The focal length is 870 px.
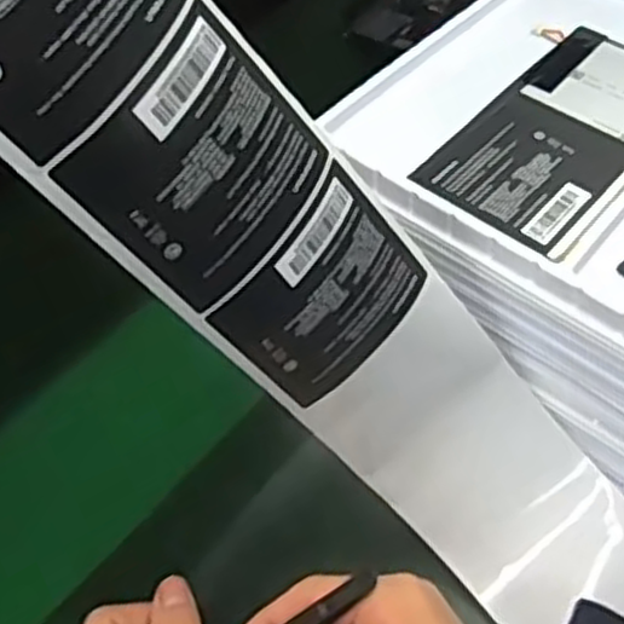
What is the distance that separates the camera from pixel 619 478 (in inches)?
17.85

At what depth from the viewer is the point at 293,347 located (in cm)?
35.0

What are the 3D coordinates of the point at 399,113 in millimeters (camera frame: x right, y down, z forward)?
(47, -108, 466)

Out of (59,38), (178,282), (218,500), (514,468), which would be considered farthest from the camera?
(218,500)

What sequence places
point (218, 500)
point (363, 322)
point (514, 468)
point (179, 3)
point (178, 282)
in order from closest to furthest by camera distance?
1. point (179, 3)
2. point (178, 282)
3. point (363, 322)
4. point (514, 468)
5. point (218, 500)

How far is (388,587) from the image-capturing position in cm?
39.7

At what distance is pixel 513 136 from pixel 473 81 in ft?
0.166

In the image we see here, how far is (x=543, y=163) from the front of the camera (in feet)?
1.442

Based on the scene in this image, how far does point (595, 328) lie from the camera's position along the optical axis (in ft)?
1.277

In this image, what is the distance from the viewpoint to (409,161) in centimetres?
44.1

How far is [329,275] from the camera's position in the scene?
1.128 feet

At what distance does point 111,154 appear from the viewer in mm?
269

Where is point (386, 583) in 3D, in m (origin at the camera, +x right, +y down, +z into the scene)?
(0.034, 0.115, 0.398)

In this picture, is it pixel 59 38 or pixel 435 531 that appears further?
pixel 435 531

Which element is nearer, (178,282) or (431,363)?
(178,282)

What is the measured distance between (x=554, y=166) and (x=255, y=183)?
0.650ft

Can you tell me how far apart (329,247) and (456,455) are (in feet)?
0.535

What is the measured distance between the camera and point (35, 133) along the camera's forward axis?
0.829ft

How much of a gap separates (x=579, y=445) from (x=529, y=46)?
0.235m

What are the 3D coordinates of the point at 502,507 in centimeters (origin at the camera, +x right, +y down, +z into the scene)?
(9.8, 9.9, 45.8)

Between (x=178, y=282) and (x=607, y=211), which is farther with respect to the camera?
(x=607, y=211)

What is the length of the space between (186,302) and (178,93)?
0.242ft

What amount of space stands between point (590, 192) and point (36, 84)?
0.280 metres
